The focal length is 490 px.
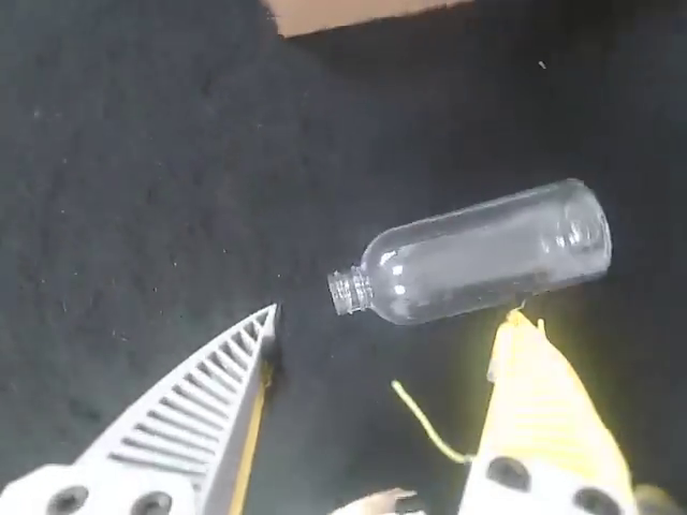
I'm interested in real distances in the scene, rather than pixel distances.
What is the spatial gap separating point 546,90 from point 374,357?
14.9 centimetres

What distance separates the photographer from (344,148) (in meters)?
0.232

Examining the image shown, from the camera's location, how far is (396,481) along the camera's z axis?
242mm

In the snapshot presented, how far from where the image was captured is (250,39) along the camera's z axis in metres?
0.232

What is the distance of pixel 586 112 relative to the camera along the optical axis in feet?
0.736

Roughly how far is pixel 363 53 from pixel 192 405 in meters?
0.185

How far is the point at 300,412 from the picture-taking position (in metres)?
0.242

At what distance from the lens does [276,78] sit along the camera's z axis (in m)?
0.232

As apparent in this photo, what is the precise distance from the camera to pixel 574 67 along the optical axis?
22.3 cm

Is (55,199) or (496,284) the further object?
(55,199)

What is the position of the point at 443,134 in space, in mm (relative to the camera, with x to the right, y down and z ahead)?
(53, -55, 229)

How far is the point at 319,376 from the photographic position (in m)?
0.241

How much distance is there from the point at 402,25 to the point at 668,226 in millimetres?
154

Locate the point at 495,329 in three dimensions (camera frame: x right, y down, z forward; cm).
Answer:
(7.8, 3.7, 23.3)

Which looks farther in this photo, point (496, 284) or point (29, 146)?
point (29, 146)

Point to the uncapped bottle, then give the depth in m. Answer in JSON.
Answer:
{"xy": [483, 252], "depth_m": 0.202}

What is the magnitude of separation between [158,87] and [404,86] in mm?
118
